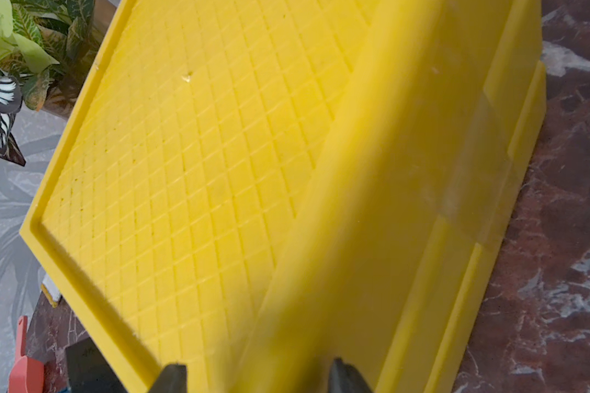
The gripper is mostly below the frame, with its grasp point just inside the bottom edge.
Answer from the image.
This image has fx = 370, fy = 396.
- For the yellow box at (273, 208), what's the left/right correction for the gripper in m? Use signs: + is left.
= -0.005
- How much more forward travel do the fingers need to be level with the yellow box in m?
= 0.034
